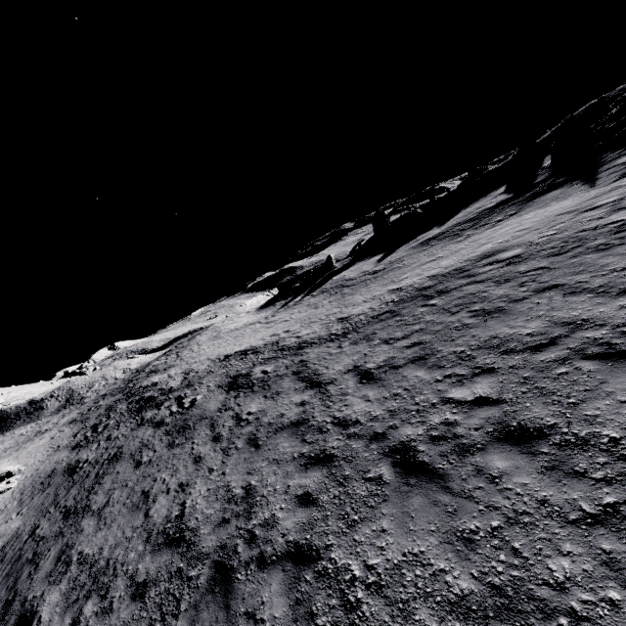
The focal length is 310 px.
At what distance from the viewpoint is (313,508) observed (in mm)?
6168

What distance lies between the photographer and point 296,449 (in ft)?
27.0

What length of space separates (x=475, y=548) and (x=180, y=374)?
23.6 metres

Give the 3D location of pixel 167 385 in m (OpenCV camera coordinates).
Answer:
(-10.30, 5.17, 22.20)

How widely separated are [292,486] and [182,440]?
774cm

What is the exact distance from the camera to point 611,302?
22.7ft

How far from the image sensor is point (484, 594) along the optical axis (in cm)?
358

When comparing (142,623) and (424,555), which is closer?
(424,555)

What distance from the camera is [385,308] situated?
52.4 ft

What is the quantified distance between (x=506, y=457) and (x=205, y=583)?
5914 mm

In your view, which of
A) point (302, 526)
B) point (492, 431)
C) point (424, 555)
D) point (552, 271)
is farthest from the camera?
point (552, 271)

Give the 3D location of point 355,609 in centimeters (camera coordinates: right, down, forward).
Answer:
(56, 394, 415)

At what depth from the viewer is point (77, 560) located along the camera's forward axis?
8.91 m

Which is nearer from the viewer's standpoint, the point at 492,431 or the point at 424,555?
the point at 424,555

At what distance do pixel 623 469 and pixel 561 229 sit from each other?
12316 mm

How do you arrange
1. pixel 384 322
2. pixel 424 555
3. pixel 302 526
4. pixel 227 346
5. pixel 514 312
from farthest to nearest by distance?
pixel 227 346
pixel 384 322
pixel 514 312
pixel 302 526
pixel 424 555

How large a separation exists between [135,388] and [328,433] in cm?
2369

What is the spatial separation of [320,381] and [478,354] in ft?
18.0

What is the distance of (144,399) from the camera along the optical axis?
843 inches

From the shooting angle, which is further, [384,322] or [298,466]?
[384,322]

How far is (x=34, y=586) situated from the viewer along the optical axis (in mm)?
8773

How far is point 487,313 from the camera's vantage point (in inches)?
376

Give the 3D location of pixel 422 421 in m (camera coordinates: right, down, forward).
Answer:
(2.34, 2.32, 6.71)
